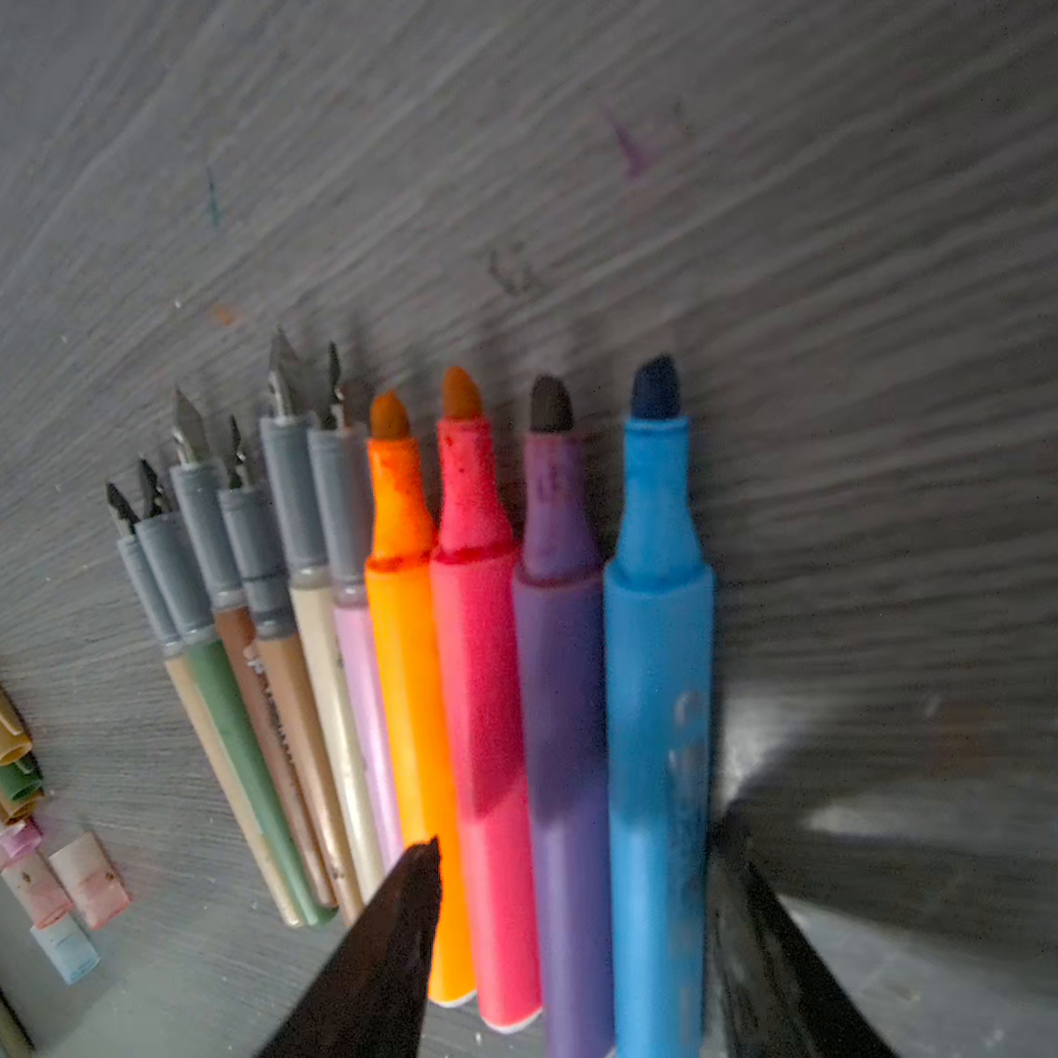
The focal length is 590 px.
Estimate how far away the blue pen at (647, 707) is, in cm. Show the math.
Real span: about 1.4 cm
Edge pixels: (607, 707), (709, 707)
Span in pixels = 709 - 607 = 102 px
Depth = focal length * real span / span in pixels = 590 * 1.4 / 102 = 8.1 cm
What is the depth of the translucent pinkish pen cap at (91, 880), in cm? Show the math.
Real span: about 3.5 cm
Edge pixels: (69, 844), (113, 917)
Span in pixels = sqrt((113 - 69)^2 + (917 - 844)^2) = 85 px
Depth = focal length * real span / span in pixels = 590 * 3.5 / 85 = 24.3 cm
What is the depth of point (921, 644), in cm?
7.4
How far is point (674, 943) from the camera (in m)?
0.093
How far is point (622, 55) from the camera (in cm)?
7.1
